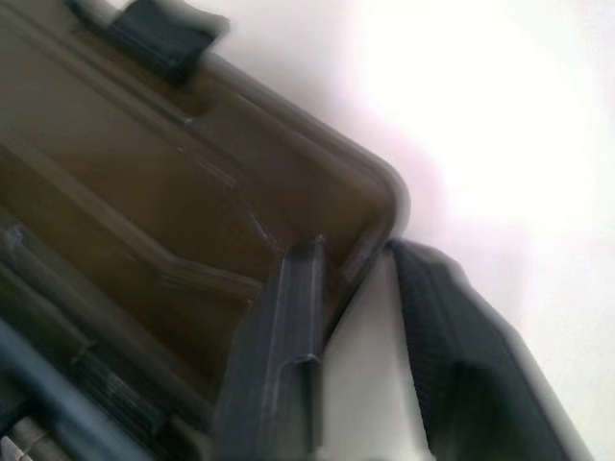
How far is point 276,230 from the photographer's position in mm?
93

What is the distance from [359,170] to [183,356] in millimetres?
62

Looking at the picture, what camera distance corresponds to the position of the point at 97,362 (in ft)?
0.27

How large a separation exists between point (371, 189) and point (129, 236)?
0.199 ft

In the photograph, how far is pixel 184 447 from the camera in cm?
7.6

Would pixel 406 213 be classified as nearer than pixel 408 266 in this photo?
No

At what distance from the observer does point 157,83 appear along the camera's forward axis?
0.341ft

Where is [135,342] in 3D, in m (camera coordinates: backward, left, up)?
(-0.085, 0.038, -0.025)

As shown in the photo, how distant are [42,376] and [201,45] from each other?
9.0 centimetres

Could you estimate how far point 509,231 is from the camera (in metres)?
0.11

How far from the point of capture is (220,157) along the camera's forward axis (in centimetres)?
9.8

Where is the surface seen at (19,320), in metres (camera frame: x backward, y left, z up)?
(-0.086, 0.065, -0.021)

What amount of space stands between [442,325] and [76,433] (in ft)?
0.25

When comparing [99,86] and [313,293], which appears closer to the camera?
[313,293]

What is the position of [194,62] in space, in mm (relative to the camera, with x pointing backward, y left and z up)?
(-103, 30, 46)

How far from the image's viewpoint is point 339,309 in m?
0.09

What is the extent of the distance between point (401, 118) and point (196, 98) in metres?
0.06

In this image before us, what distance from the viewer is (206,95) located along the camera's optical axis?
0.10 m

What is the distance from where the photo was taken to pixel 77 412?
0.08 meters

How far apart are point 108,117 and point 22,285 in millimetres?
48

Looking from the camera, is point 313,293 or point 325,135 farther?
point 325,135
